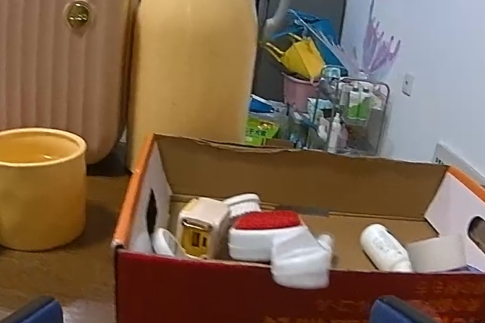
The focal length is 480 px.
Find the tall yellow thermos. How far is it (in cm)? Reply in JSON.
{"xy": [198, 42], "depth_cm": 48.6}
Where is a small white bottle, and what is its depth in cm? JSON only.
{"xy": [382, 245], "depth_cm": 39.5}
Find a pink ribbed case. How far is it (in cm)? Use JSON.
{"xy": [0, 55], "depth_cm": 47.4}
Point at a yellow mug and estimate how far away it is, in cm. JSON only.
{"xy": [26, 187], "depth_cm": 35.2}
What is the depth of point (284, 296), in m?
0.274
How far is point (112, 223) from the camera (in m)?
0.440
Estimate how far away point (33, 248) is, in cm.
37.6
